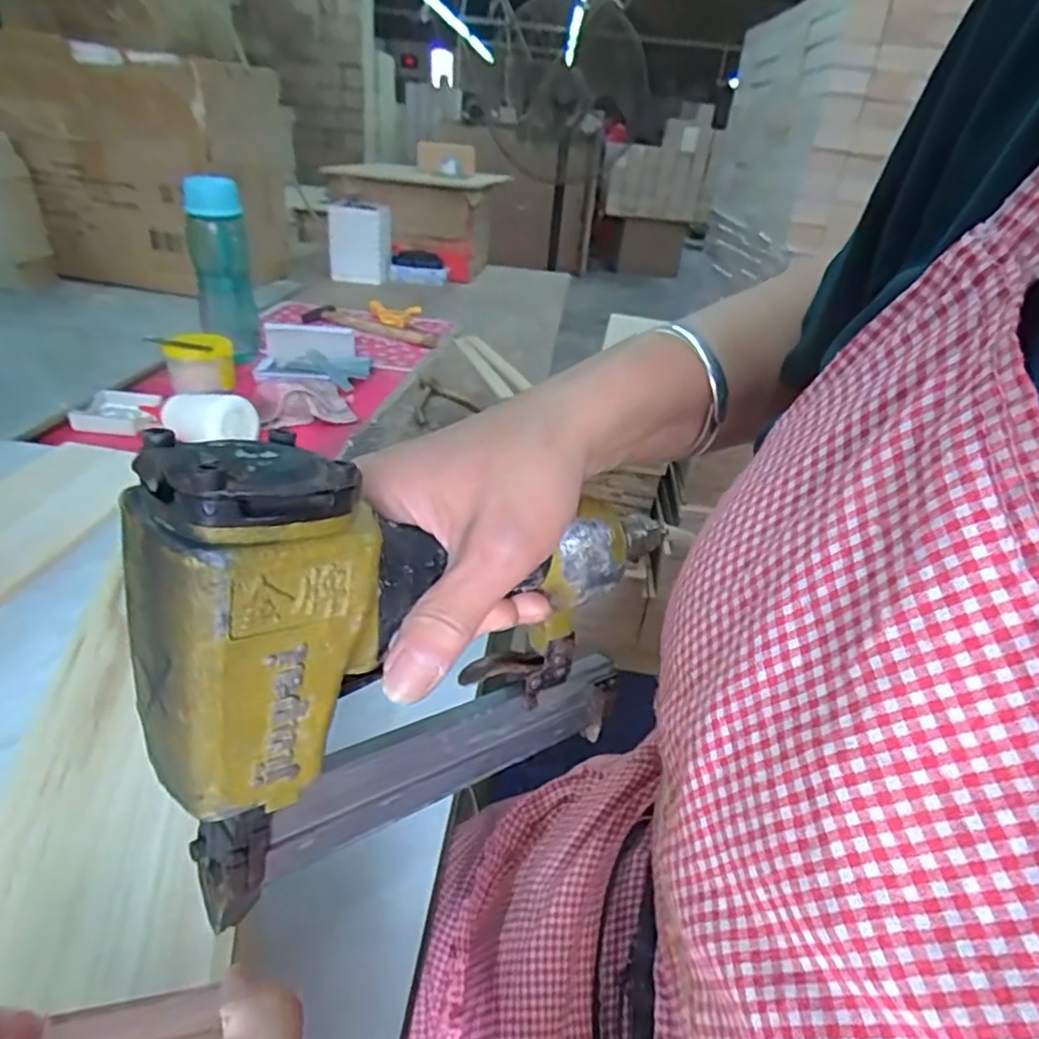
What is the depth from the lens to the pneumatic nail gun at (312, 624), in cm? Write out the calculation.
Edges: (120, 536), (664, 536)
True span across the line of sight ~ 20.4 cm
Span in pixels = 664 - 120 = 544 px
Focal length ~ 670 px
Depth = focal length * true span / span in pixels = 670 * 20.4 / 544 = 25.1 cm
